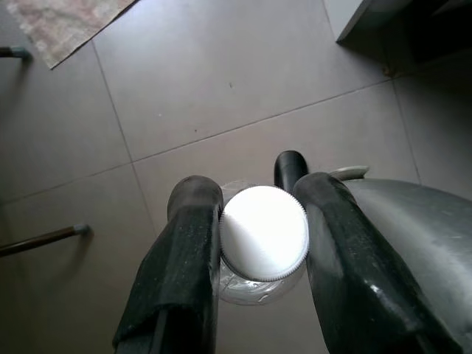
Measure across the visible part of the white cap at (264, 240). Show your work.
Physical size: about 2.8 cm
Edge pixels: (264, 186), (264, 281)
Apparent size = 281 - 186 = 95 px
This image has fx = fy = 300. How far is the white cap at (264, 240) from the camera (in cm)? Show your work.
Distance = focal length * physical size / apparent size = 300 * 2.8 / 95 = 8.8 cm
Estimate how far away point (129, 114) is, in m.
0.68
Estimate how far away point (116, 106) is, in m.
0.68
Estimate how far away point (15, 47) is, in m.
0.68
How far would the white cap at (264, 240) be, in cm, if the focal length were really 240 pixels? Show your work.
Distance = focal length * physical size / apparent size = 240 * 2.8 / 95 = 7.1 cm
